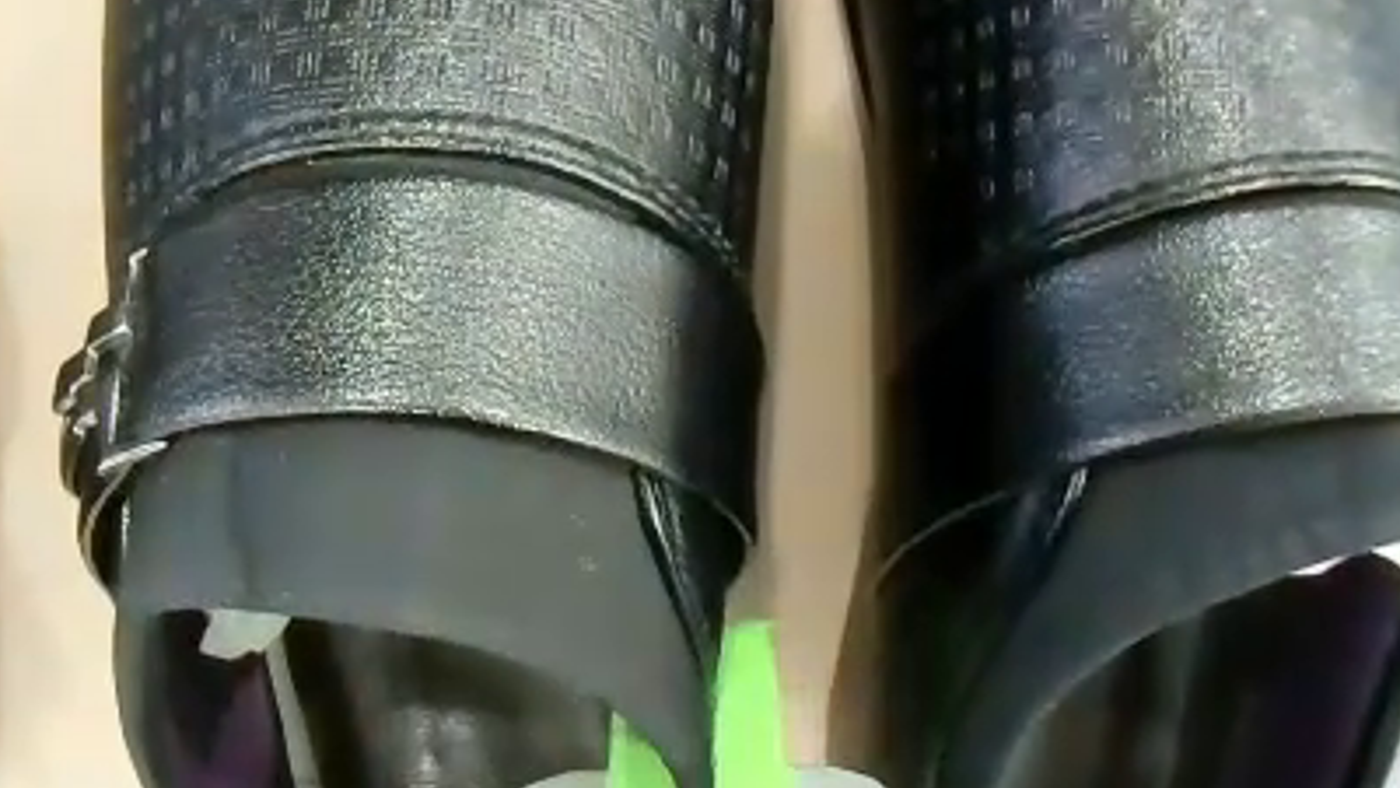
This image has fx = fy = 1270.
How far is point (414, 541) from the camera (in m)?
0.100
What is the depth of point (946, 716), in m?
0.134
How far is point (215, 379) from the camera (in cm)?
10.6
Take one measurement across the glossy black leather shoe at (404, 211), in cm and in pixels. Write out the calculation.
Physical span: about 6.9 cm
Edges: (111, 203), (755, 221)
Apparent span = sqrt((755 - 111)^2 + (221 - 203)^2) = 644 px
